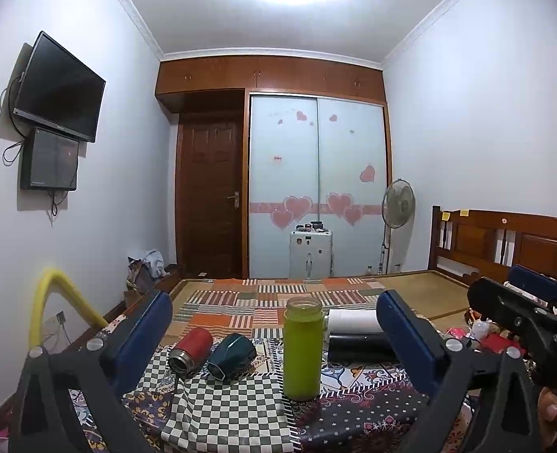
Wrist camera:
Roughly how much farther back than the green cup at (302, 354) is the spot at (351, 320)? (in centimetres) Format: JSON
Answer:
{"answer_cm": 17.4}
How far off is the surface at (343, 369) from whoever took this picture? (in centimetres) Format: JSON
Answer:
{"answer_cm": 42.8}
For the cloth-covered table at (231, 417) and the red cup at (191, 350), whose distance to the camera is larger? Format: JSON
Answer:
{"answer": "red cup"}
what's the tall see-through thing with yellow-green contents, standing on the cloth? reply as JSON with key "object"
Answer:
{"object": "bottle"}
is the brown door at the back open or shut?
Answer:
The brown door is shut.
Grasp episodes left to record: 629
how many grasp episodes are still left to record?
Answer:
629 episodes
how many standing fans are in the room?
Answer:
just one
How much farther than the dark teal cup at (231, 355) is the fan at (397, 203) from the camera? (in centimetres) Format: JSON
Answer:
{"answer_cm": 155.8}
